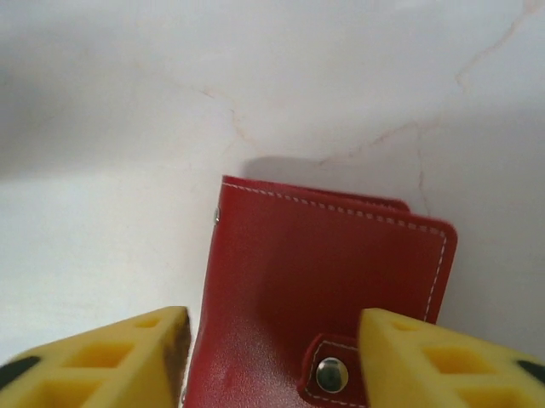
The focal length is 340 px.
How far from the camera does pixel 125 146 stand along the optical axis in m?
0.166

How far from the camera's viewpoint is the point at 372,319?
8.3 centimetres

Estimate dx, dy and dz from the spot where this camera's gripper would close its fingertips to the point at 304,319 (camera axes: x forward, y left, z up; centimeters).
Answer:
(0.9, -0.9, -0.2)

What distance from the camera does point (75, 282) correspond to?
0.174 m

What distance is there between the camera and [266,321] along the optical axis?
4.23 inches

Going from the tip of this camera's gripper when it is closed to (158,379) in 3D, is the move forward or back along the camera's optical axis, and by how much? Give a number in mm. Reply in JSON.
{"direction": "back", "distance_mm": 24}

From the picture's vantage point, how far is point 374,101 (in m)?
0.121

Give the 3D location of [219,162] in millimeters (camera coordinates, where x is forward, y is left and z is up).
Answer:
(145, 22, 18)

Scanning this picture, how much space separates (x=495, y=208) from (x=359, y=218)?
4.6 cm

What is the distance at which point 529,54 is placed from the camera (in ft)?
0.342

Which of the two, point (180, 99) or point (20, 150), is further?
point (20, 150)

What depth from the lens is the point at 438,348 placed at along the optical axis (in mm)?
71

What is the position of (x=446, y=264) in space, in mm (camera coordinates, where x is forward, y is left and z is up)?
(90, -48, -17)

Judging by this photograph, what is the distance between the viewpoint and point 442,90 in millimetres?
113

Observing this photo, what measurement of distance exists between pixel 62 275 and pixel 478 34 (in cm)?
21.5

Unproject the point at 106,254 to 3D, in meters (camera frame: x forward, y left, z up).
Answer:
(0.166, 0.082, -0.025)

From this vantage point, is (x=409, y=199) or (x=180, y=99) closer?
(x=409, y=199)

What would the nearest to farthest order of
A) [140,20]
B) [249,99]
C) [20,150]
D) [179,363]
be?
[179,363], [249,99], [140,20], [20,150]

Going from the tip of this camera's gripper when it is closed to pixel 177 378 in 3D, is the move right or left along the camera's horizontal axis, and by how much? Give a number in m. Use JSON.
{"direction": "left", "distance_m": 0.024}

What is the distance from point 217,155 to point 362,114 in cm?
6.2

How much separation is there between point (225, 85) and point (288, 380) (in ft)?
0.387

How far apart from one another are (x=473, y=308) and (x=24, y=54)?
10.43 inches

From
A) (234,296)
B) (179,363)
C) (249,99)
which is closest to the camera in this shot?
(179,363)

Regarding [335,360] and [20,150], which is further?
[20,150]

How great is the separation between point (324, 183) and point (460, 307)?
6.1 cm

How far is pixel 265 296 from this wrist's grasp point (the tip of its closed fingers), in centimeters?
1.5

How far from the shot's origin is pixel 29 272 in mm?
188
